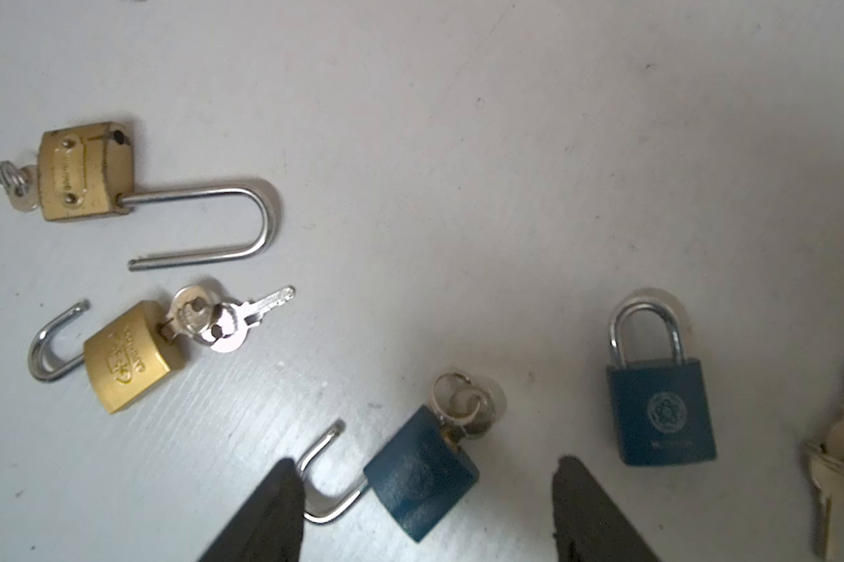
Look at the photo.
which way vertically in the image should the gripper go to back away from the shackle near (x=344, y=502), down or up?
Answer:
up
If the gripper wants to line up with the shackle near (x=344, y=502), which way should it move laterally?
Answer:
left
Is the open blue padlock near (x=416, y=479) more than 0.012 m out of line with the gripper's direction of pointing? Yes or no?
Answer:
yes
